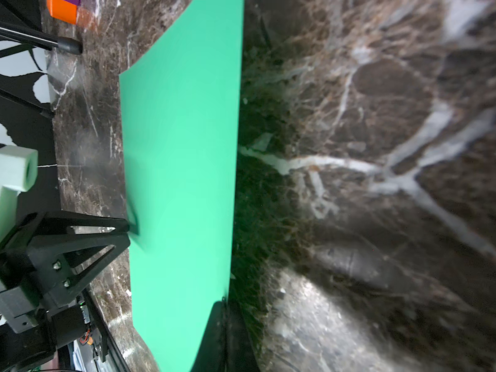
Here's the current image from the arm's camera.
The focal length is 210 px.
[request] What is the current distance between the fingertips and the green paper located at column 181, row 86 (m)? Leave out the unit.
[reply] 0.131
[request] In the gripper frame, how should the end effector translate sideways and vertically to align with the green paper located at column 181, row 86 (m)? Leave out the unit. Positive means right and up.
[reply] (-0.029, 0.084)
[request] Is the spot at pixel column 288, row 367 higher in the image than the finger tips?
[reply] no
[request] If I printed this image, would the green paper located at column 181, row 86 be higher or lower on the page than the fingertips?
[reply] higher
